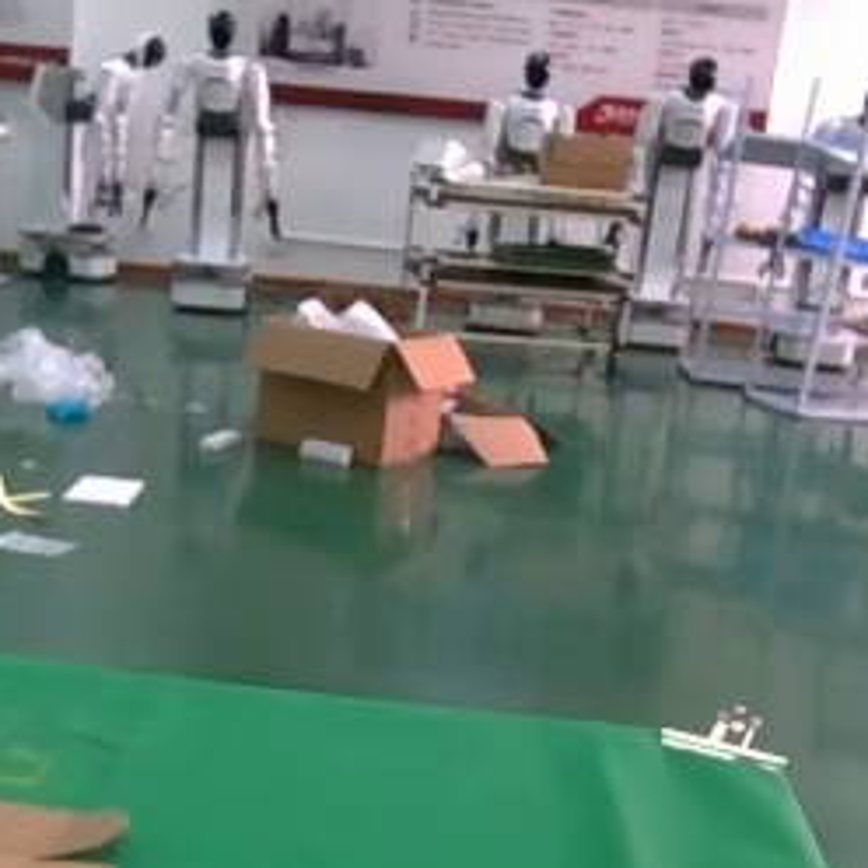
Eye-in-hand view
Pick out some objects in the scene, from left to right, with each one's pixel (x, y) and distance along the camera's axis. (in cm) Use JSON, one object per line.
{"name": "white humanoid robot", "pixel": [92, 113], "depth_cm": 708.4}
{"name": "white humanoid robot", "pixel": [225, 89], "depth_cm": 696.5}
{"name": "open brown cardboard box", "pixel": [379, 400], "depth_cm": 439.7}
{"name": "white humanoid robot", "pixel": [519, 127], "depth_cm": 685.4}
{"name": "white humanoid robot", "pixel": [680, 176], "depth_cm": 675.6}

